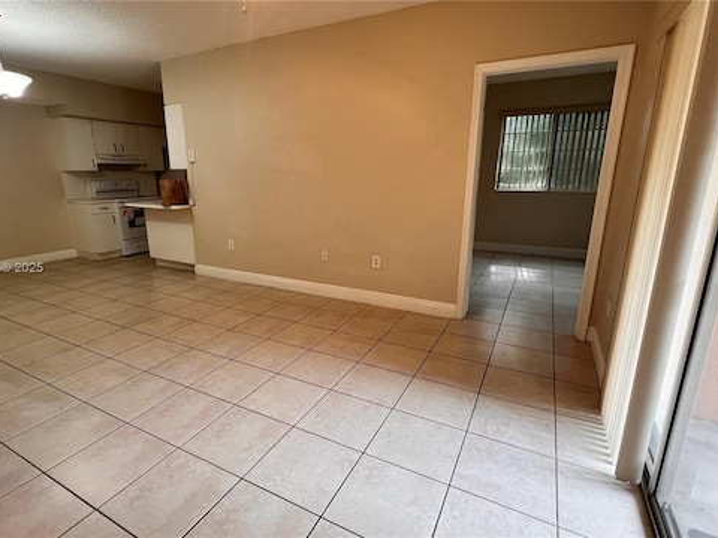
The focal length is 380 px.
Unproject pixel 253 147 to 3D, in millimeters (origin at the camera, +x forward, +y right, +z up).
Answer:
(3844, -1116, 1270)

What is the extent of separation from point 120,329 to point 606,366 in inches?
135

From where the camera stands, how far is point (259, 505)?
1.43 metres

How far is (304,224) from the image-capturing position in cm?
378

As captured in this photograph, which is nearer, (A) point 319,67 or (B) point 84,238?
(A) point 319,67

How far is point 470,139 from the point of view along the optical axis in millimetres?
2948

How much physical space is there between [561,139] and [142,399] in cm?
594

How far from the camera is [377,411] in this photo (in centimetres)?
203

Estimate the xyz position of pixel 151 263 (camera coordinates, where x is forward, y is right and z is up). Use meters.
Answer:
(5.19, -3.00, 0.08)

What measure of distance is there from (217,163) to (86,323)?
2.09 metres

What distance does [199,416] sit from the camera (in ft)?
6.33

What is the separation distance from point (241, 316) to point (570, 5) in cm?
330

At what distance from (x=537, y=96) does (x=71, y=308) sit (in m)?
6.16

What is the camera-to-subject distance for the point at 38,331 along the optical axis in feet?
9.46

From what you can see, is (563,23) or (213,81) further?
(213,81)

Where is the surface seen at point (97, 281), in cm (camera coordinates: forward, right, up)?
(426, -313, -15)

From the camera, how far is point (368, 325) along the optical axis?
3.17 m

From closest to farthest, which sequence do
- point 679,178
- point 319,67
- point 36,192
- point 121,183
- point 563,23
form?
point 679,178 → point 563,23 → point 319,67 → point 36,192 → point 121,183

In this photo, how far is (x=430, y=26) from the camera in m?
2.89

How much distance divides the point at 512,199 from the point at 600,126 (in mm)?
1391

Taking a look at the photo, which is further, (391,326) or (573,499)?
(391,326)

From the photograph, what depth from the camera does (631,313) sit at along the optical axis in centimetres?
173

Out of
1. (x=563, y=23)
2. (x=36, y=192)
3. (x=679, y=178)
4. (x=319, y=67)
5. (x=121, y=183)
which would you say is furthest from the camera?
(x=121, y=183)
